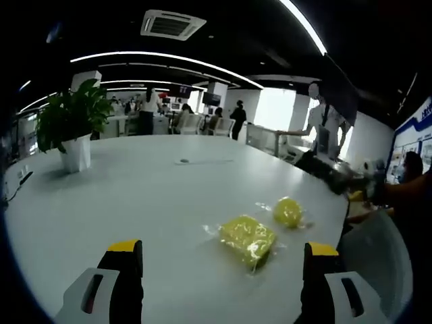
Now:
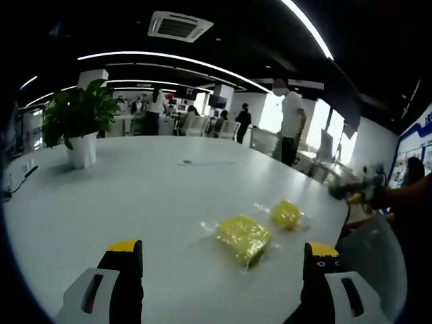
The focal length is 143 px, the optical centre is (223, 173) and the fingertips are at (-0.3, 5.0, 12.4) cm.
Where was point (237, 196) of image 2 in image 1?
[237, 195]
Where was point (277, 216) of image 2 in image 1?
[279, 214]
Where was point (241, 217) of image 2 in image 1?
[244, 217]
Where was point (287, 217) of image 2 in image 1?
[290, 215]
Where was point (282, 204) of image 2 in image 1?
[284, 202]
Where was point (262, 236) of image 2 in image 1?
[267, 237]
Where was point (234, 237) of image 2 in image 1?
[238, 239]
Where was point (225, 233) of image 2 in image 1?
[229, 235]
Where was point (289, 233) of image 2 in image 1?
[293, 231]
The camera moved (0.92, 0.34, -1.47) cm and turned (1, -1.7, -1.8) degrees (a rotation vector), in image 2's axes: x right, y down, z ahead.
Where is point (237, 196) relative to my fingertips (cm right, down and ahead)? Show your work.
Same point in image 1: (237, 195)
Lens distortion: small
Without the rotation = (237, 195) rotated by (-1, 1.7, 1.8) degrees = (241, 198)
Disparity in x = 241 − 237 = 4 px, too small to triangulate
Depth ≈ 39.1 cm
Right of the camera = (x − centre x) × depth ÷ focal length = (237 − 223) × 39.1 ÷ 143 = 3.8 cm
Down from the camera = (y − centre y) × depth ÷ focal length = (196 − 173) × 39.1 ÷ 143 = 6.3 cm
From the fingertips = (right, down, depth) − fingertips = (3.8, 6.3, 39.1) − (-0.3, 5.0, 12.4) = (4.1, 1.3, 26.7) cm
Between the fingers? no
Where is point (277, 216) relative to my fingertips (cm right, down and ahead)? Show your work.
Same point in image 1: (279, 214)
Lens distortion: small
Without the rotation = (279, 214) rotated by (-1, 1.7, 1.8) degrees = (283, 219)
Disparity in x = 283 − 277 = 6 px, too small to triangulate
Depth ≈ 32.1 cm
Right of the camera ≈ 13.2 cm
Down from the camera ≈ 10.3 cm
From the fingertips = (right, down, depth) − fingertips = (13.2, 10.3, 32.1) − (-0.3, 5.0, 12.4) = (13.5, 5.3, 19.7) cm
Between the fingers? no
